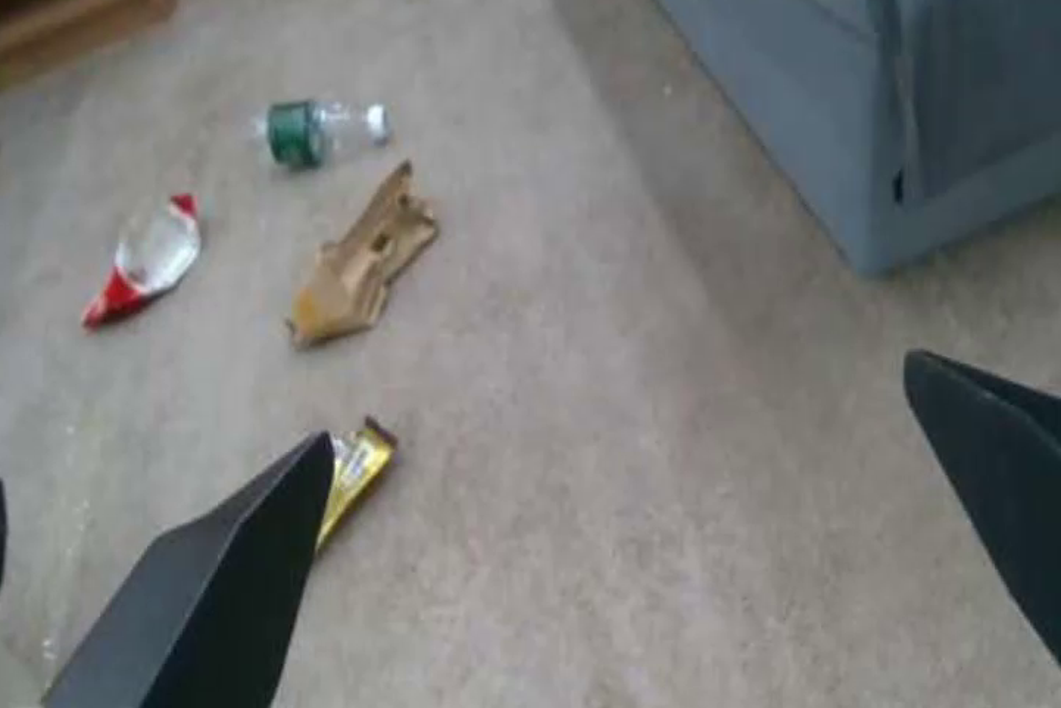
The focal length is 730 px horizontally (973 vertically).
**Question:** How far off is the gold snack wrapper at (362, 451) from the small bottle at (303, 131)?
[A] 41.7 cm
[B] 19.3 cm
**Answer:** A

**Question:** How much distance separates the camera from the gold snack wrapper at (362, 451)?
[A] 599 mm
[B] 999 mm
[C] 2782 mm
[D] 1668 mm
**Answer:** A

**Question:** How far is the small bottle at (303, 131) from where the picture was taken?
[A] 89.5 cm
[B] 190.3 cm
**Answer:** A

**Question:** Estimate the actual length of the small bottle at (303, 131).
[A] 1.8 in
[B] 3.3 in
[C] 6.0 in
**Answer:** C

